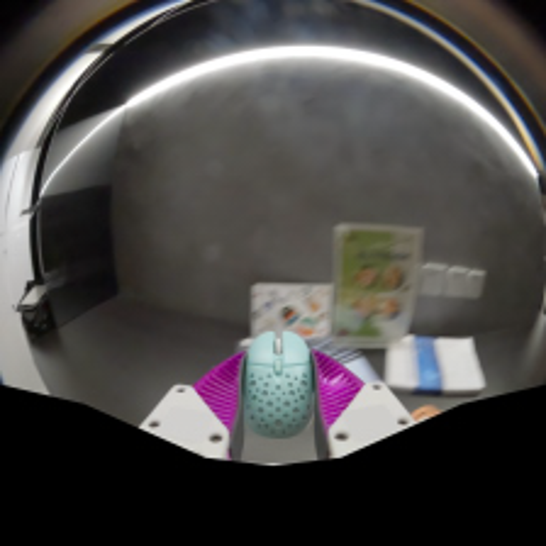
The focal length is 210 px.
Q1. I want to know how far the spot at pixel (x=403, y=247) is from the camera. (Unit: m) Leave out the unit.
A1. 0.43

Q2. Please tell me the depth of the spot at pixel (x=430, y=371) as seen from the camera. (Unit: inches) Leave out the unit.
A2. 14

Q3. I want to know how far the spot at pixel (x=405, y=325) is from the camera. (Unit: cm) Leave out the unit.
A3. 47

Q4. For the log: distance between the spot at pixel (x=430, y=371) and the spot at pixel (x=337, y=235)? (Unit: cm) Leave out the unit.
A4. 40

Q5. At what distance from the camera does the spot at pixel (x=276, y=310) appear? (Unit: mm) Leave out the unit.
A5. 574

